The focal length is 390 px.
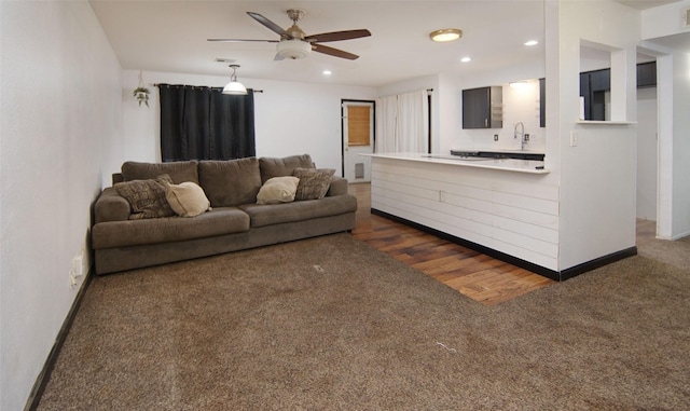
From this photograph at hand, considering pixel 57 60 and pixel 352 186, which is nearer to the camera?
pixel 57 60

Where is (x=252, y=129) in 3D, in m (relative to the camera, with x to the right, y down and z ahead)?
(-1.82, -1.49, 7.63)

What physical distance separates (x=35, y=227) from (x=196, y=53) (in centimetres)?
419

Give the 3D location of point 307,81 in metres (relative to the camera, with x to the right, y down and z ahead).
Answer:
(-0.78, -2.59, 8.07)

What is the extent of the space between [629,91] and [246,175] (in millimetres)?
4010

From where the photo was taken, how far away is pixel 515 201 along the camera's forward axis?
345 cm

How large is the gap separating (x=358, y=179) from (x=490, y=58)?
4.22 metres

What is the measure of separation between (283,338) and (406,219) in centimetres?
308

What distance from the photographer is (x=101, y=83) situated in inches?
166

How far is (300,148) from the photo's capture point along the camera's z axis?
8.30 metres

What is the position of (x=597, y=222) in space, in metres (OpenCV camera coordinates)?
(2.20, 0.15, 3.37)

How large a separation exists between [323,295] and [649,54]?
13.4ft

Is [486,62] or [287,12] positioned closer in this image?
[287,12]

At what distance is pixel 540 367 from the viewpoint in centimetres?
196

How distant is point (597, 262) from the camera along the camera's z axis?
11.1 feet

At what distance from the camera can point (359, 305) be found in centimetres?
271

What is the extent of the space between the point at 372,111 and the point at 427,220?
200 inches

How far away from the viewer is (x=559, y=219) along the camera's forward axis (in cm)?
307

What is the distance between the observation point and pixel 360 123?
912 centimetres

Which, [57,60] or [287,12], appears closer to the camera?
[57,60]

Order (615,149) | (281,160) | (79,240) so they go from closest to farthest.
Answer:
(79,240) → (615,149) → (281,160)

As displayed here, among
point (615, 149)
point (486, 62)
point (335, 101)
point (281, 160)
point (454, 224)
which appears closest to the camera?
point (615, 149)

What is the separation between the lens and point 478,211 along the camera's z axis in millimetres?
3908
